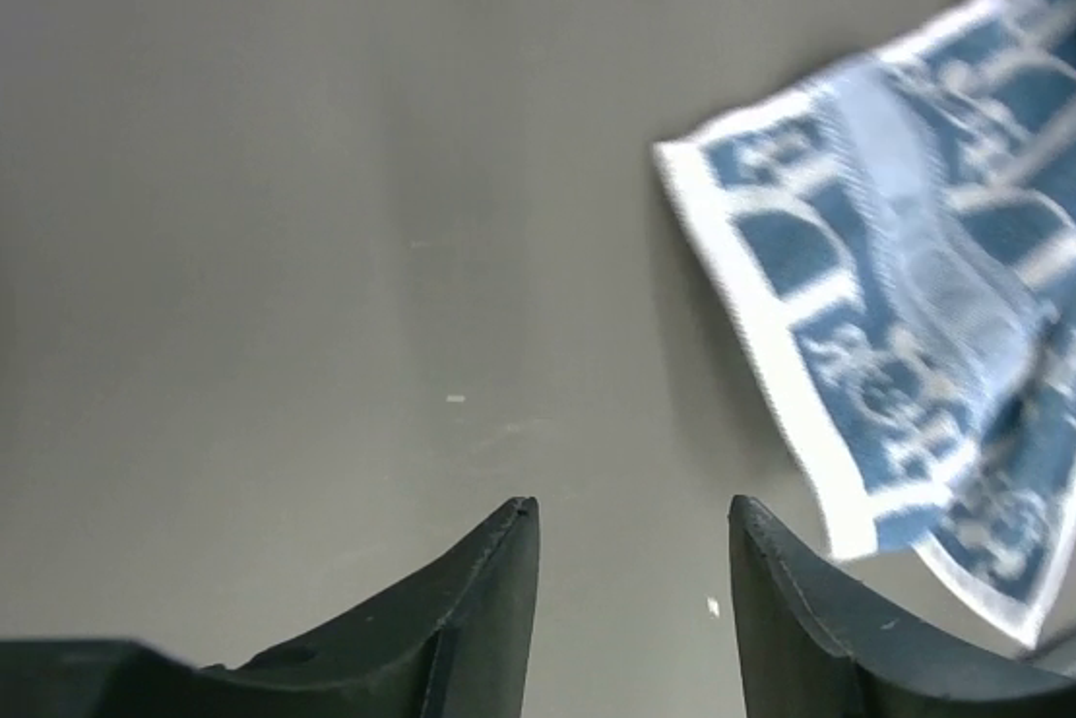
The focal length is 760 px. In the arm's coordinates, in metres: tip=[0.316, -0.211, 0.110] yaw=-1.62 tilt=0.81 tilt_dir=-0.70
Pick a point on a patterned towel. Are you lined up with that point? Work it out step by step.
Patterned towel: pixel (929, 231)
Going straight down, the gripper lands at: (468, 416)
Gap right in the image: about 0.165 m
Gap up in the image: about 0.051 m
Image right, in the arm's axes = (cos(yaw), sin(yaw)) = (cos(-1.62), sin(-1.62)) = (-0.049, -0.999)
Image up, in the arm's axes = (-sin(yaw), cos(yaw)) = (0.999, -0.049)
Move = gap right * image right + gap up * image up = 0.165 * (-0.049, -0.999) + 0.051 * (0.999, -0.049) = (0.043, -0.167) m
Target = tip + move = (0.316, -0.211) + (0.043, -0.167) = (0.359, -0.378) m
Length of the move = sqrt(0.043^2 + (-0.167)^2) = 0.172 m
Lined up (within 0.02 m)? 0.172 >= 0.02, so no
